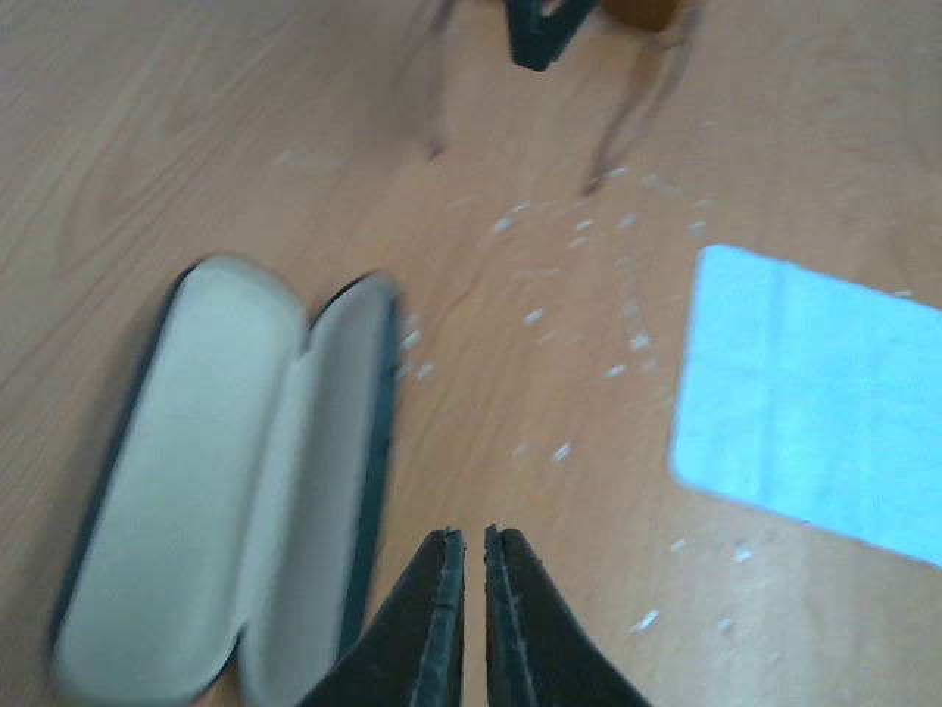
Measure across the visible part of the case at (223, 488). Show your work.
Real span ≈ 9.3 cm
Edges: (104, 472), (378, 509)
Span in pixels = √((378 − 104)² + (509 − 472)²) = 276 px
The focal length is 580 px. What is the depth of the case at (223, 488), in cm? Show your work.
Depth = focal length × real span / span in pixels = 580 × 9.3 / 276 = 19.5 cm
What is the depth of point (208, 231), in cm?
28.5
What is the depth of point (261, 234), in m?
0.287
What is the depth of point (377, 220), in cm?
29.6
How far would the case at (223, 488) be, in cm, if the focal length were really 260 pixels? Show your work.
Depth = focal length × real span / span in pixels = 260 × 9.3 / 276 = 8.8 cm
